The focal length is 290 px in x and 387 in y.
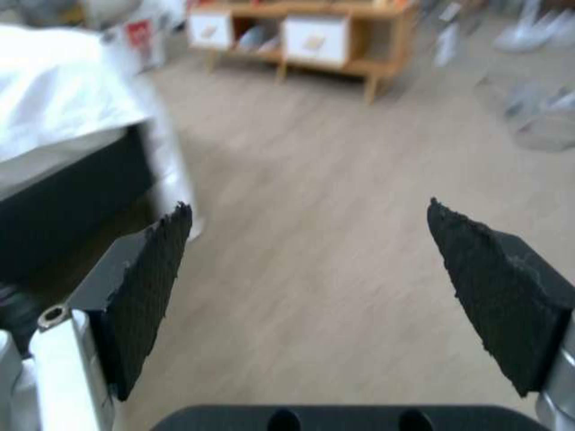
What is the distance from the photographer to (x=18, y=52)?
25.44 inches

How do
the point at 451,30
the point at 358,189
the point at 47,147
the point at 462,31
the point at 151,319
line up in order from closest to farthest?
the point at 151,319
the point at 47,147
the point at 358,189
the point at 451,30
the point at 462,31

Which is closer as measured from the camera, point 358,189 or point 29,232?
point 29,232

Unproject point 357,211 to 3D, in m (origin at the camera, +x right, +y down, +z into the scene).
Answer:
(0.254, -0.011, 1.091)

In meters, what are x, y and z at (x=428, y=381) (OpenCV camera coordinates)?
(0.322, 0.292, 0.674)

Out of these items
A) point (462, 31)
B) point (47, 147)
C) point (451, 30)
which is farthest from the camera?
point (462, 31)

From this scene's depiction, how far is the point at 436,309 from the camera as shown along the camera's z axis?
2.614 feet

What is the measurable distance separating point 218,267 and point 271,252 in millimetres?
175

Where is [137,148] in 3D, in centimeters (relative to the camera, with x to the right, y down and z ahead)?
(-45.3, -14.7, 85.5)

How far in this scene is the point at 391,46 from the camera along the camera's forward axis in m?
1.689

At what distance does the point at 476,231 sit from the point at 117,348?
0.367 ft

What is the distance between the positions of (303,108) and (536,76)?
1.467m

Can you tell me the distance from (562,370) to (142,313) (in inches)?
4.44

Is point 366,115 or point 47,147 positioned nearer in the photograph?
point 47,147

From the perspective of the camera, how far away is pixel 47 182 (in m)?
0.695

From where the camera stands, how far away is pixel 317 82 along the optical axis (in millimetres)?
2028

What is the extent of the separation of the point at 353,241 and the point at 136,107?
731 millimetres

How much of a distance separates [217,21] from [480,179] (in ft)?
5.893

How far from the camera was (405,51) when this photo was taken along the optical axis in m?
1.613

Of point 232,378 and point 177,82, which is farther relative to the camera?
point 177,82

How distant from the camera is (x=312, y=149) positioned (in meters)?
1.416

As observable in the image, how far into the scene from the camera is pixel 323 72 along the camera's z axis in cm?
216.1

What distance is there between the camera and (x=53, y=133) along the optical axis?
67.3 centimetres
